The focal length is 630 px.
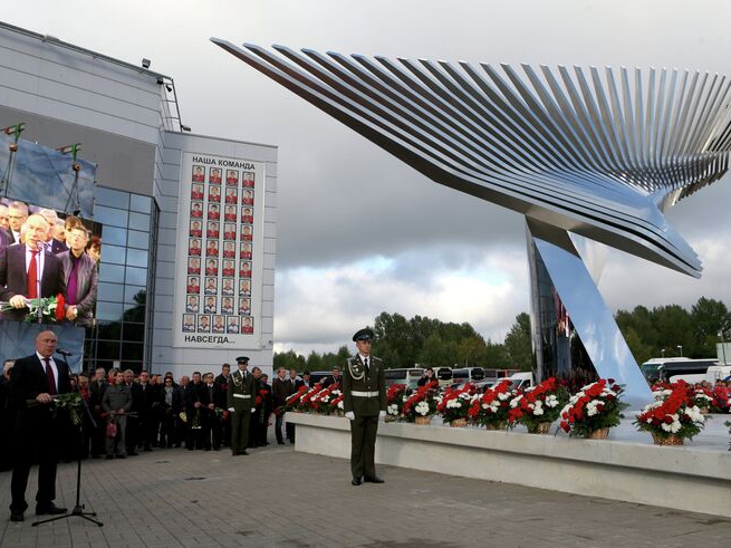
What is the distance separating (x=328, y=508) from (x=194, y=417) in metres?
8.35

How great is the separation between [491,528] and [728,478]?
6.53 feet

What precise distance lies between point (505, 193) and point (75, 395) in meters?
7.85

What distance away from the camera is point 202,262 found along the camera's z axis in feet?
99.4

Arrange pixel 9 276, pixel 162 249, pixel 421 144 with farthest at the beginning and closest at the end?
pixel 162 249, pixel 9 276, pixel 421 144

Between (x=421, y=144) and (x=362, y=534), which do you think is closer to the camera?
(x=362, y=534)

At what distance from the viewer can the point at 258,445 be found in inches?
560

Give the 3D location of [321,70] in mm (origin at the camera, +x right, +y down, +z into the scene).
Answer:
(-683, -3186, 9847)

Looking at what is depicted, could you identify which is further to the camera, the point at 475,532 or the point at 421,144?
the point at 421,144

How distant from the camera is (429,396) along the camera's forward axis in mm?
9406

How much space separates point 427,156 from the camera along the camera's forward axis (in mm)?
10891

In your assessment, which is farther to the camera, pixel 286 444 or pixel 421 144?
pixel 286 444

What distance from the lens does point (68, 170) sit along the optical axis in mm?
20836

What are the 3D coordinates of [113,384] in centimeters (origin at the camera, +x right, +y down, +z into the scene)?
(-520, 228, 1290)

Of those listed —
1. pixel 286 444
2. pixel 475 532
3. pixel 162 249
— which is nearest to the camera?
pixel 475 532

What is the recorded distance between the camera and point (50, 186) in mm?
20224

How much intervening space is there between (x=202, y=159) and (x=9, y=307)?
49.1ft

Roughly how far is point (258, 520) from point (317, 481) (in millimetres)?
2558

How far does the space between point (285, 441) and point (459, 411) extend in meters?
8.23

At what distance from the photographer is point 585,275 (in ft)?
39.3

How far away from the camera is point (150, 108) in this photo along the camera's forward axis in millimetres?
28820

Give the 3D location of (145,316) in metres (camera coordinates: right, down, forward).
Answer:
(-9.86, 1.90, 28.09)

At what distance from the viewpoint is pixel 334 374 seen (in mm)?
17838
